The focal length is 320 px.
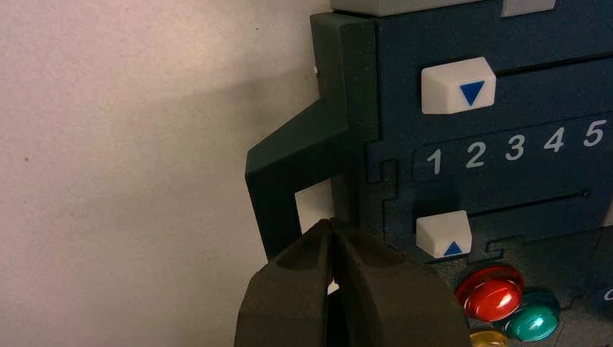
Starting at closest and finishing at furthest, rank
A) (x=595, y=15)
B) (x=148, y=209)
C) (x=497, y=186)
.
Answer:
(x=595, y=15), (x=497, y=186), (x=148, y=209)

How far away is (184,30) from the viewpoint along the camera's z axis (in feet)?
0.504

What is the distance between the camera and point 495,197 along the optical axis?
12.9 centimetres

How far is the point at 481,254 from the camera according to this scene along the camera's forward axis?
14.3 centimetres

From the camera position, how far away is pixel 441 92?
9.5cm

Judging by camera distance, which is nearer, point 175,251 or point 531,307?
point 531,307

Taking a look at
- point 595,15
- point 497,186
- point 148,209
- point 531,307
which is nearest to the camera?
point 595,15

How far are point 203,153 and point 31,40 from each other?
94 millimetres

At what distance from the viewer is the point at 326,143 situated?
0.363ft

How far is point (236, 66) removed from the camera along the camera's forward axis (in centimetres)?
16.4

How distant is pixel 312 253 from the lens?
99mm

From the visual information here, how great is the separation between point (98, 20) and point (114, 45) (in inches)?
0.46

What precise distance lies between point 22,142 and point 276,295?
186mm

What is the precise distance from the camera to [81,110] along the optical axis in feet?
0.553

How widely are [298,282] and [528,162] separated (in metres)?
0.103

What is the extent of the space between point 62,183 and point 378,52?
0.196 m

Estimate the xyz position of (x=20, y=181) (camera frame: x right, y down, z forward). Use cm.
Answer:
(-16.7, 0.5, 18.6)

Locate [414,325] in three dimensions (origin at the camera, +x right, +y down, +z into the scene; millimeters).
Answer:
(23, 33, 69)

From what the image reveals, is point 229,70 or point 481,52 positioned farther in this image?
point 229,70

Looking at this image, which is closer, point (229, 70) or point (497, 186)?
point (497, 186)

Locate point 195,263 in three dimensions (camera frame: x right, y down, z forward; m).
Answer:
(-0.080, 0.065, 0.230)

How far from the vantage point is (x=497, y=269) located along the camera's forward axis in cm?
14.5

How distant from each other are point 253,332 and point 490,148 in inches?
4.07
